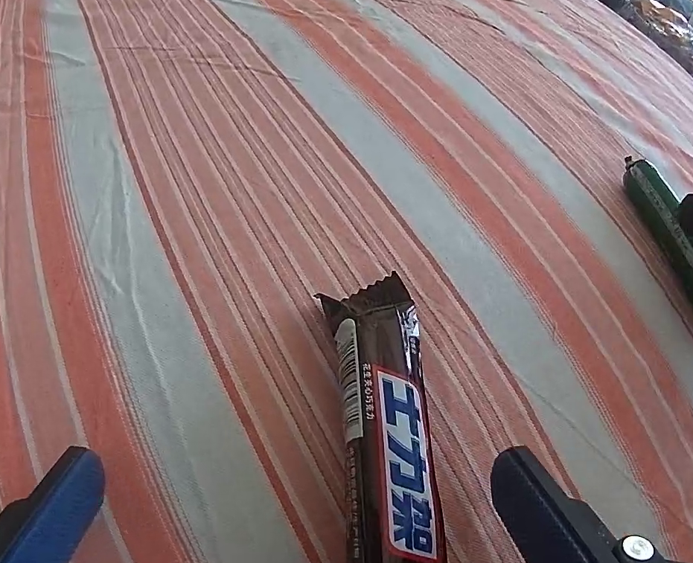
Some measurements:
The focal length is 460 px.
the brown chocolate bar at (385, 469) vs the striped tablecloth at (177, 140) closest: brown chocolate bar
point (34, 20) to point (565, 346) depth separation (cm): 7.6
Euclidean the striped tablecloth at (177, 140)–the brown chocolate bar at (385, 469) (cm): 15.0
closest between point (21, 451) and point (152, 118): point (21, 451)
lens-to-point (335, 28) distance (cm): 24.9
